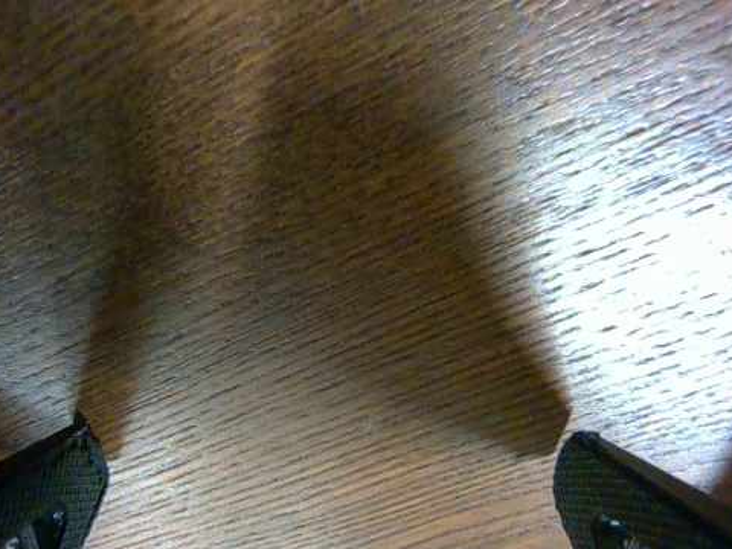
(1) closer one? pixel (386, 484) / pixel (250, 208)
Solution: pixel (250, 208)
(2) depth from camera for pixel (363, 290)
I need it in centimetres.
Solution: roughly 8.1 cm
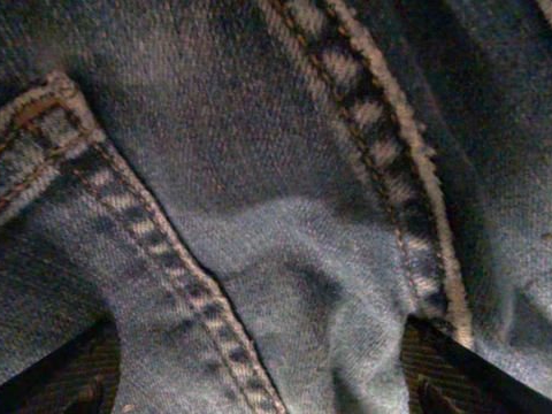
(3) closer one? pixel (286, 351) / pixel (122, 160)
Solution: pixel (122, 160)
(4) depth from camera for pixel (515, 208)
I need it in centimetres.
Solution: roughly 8.5 cm
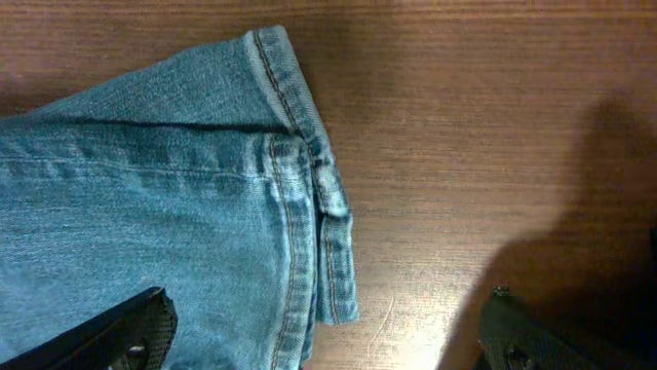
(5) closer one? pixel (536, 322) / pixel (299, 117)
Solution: pixel (536, 322)
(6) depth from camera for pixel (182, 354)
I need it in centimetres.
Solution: roughly 17.1 cm
